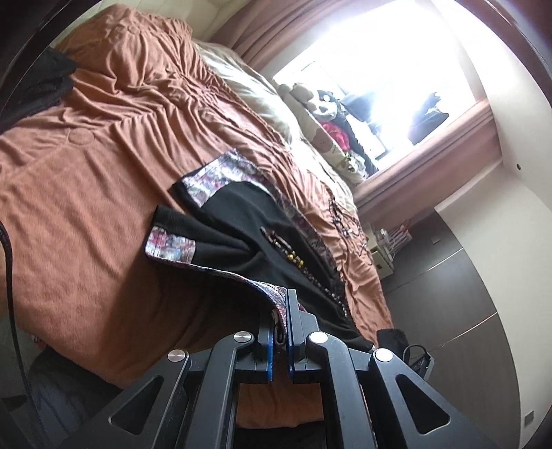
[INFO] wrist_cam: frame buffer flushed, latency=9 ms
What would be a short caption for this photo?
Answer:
Robot gripper over clothes on a bed
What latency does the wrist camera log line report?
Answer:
The log line reports a latency of 9 ms.
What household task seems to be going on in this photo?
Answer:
Handling or tidying clothes
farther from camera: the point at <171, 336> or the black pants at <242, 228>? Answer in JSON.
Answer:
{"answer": "black pants at <242, 228>"}
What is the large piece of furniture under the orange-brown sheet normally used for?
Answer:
Sleeping
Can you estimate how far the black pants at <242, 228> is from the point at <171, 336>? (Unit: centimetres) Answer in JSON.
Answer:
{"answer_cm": 23.2}
